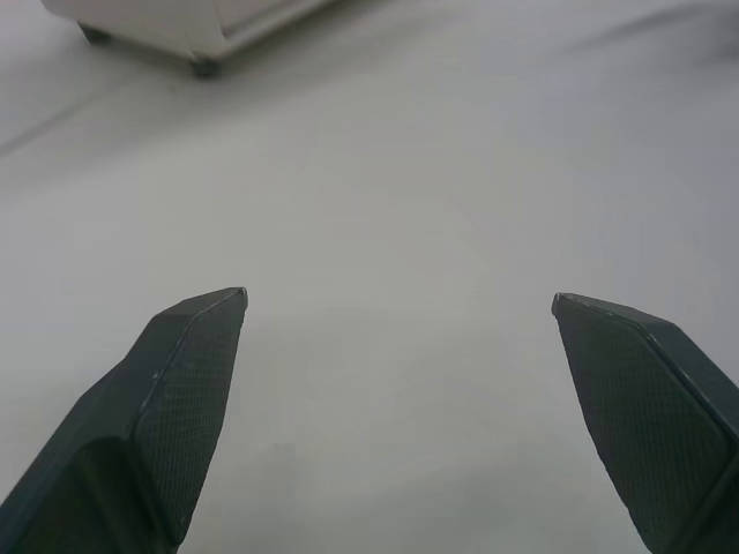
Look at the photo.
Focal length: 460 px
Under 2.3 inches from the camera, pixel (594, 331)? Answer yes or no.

no

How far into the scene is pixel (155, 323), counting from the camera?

Somewhere near 2.9 inches.

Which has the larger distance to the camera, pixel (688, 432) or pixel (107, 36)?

Probably pixel (107, 36).

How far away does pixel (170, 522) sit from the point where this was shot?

Somewhere near 2.5 inches.

